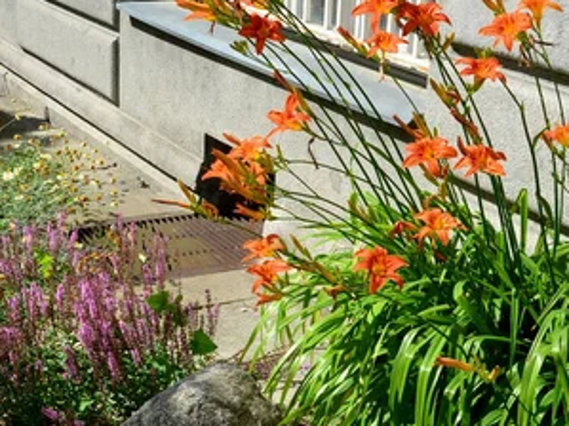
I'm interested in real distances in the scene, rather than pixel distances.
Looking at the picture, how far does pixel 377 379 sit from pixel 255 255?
503 millimetres

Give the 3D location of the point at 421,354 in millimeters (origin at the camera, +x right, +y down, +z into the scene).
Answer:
(376, 391, 3407)

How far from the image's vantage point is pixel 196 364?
176 inches

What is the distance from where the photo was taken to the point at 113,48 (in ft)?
26.4

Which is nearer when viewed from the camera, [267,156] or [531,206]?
[267,156]

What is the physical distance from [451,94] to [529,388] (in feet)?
2.67

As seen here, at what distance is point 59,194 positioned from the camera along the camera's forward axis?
6399 millimetres

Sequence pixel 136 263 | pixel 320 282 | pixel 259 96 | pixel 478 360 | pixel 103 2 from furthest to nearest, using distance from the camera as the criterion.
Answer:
pixel 103 2 → pixel 259 96 → pixel 136 263 → pixel 320 282 → pixel 478 360

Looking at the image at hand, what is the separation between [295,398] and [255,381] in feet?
0.79

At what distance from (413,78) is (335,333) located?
6.65ft

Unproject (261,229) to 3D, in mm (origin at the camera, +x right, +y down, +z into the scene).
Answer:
(-124, 88, 6672)

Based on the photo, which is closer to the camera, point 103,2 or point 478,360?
point 478,360

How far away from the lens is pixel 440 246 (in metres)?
3.52

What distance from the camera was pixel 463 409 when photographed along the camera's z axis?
316 centimetres

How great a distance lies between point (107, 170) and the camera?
7.97 metres

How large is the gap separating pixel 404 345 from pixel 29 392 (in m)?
1.49

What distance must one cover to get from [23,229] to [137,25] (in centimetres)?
260

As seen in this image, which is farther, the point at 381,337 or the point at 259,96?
the point at 259,96

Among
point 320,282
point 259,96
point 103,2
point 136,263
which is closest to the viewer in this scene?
point 320,282

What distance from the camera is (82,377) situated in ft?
13.7

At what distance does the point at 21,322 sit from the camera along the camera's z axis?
430 centimetres

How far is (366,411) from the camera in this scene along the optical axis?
3.52 m

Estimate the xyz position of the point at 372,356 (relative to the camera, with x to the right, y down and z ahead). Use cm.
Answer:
(25, 41, 351)
